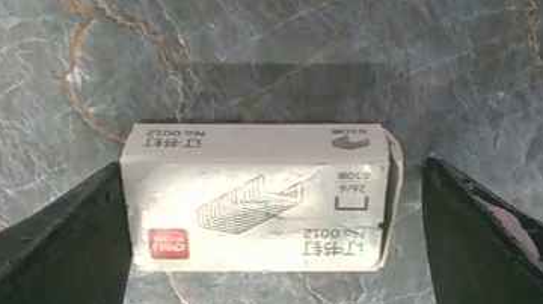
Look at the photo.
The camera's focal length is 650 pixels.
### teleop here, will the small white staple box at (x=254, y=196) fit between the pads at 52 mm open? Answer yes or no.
yes

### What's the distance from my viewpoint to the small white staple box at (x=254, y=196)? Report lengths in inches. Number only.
5

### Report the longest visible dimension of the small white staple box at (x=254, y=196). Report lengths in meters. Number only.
0.06

